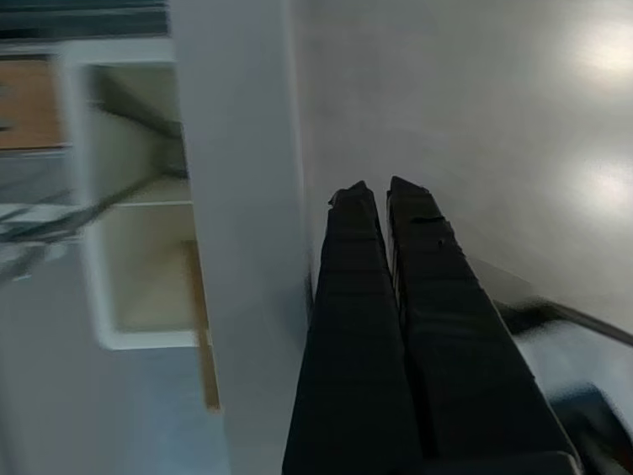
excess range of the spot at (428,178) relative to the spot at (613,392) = 13.4 centimetres
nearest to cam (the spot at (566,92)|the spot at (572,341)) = the spot at (572,341)
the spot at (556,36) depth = 75.2 centimetres
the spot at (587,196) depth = 82.6 centimetres
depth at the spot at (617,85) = 77.2 centimetres
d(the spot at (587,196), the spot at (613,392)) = 30.1 centimetres
